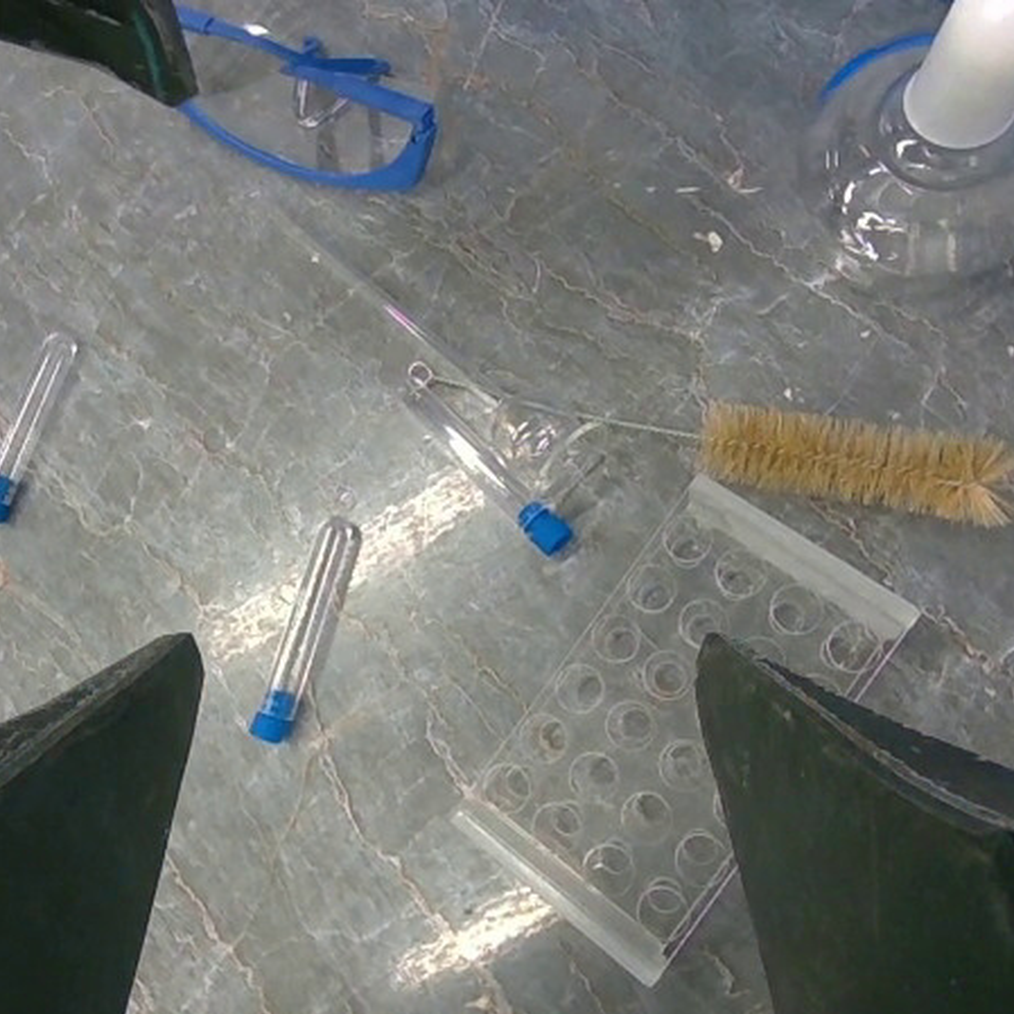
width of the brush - 2.6 cm
